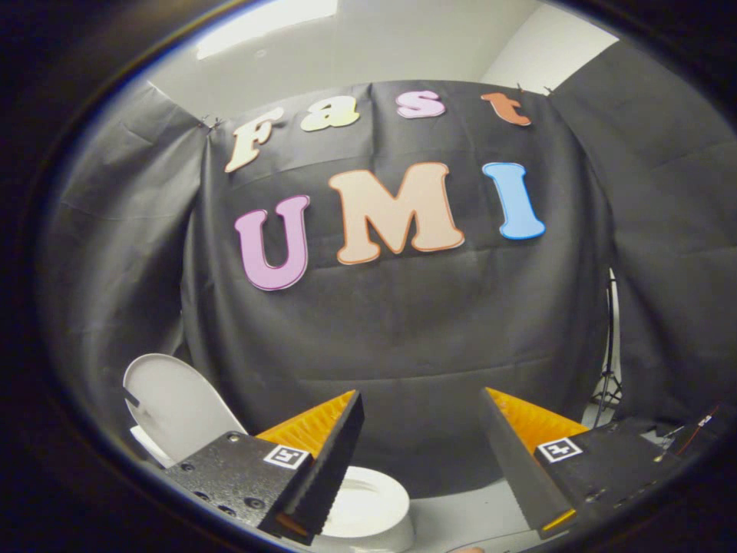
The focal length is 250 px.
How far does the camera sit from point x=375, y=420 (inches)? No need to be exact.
Approximately 25 inches.
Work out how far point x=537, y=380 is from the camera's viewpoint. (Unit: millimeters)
Close to 569 millimeters.
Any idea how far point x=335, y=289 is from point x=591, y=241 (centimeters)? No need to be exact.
approx 90 centimeters
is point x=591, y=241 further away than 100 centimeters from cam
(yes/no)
No
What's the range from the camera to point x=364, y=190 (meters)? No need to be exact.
0.72 meters, roughly.
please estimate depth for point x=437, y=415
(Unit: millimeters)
597 millimeters or so.
